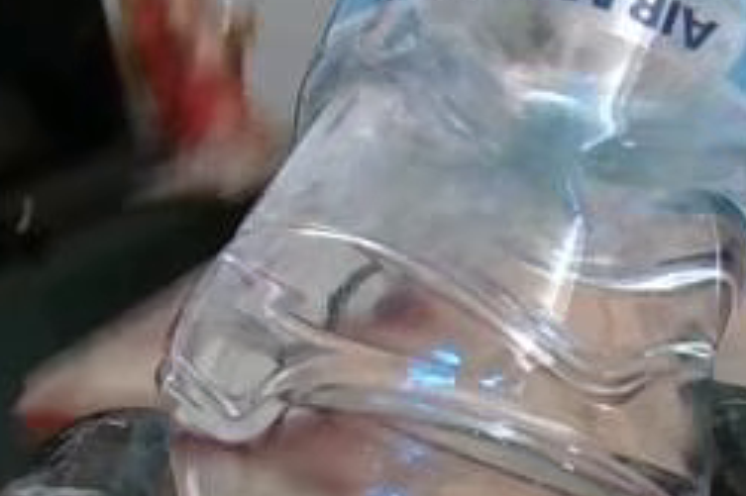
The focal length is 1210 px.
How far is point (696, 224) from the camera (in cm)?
9.8
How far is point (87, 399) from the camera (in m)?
0.66
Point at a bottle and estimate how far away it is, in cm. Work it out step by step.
Location: (598, 46)
Opposite edges: (275, 184), (714, 343)
Apparent size = √((714 − 275)² + (343 − 184)²) = 467 px
Real size ≈ 4.0 cm
Depth = focal length × real size ÷ apparent size = 1210 × 4.0 ÷ 467 = 10.4 cm
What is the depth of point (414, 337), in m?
0.10
